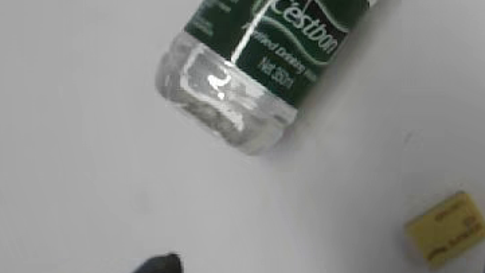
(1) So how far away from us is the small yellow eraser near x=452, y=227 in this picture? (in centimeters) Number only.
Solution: 29.1
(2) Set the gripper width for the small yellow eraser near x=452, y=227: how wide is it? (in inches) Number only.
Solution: 0.9
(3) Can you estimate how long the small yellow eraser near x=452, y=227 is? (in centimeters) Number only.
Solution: 3.2
